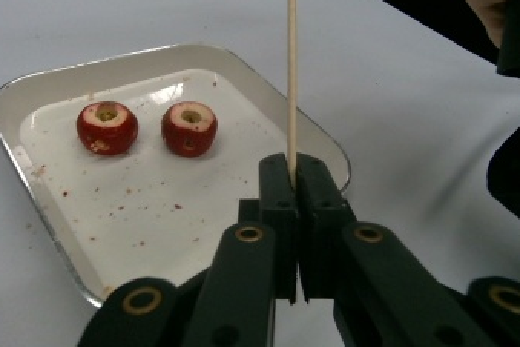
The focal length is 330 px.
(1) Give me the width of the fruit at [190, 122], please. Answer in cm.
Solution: 2.9 cm
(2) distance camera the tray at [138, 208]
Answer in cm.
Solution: 15.9 cm
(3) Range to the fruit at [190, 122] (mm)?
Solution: 191 mm
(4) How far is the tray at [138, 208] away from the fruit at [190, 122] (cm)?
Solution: 5.8 cm
